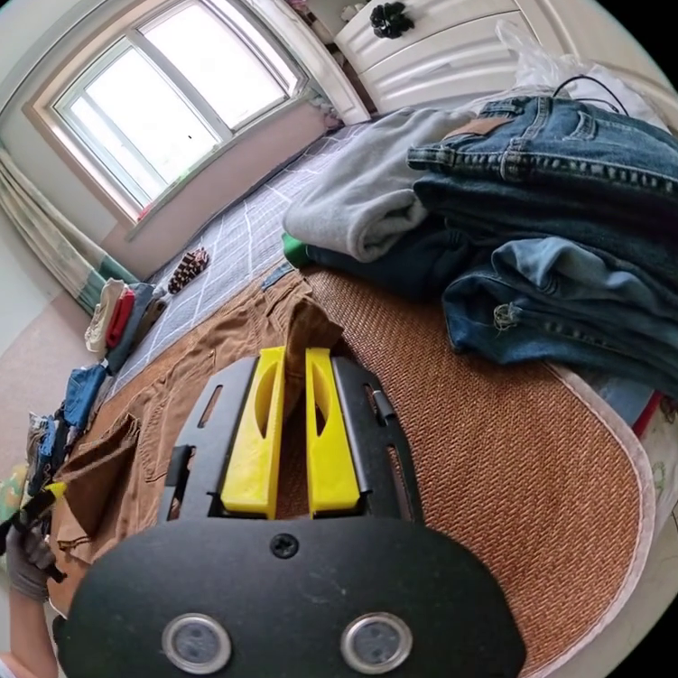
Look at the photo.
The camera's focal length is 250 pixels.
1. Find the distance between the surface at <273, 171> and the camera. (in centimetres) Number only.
223.1
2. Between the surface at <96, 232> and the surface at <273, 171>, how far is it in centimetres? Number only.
203.1
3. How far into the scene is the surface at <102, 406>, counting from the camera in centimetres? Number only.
79.2
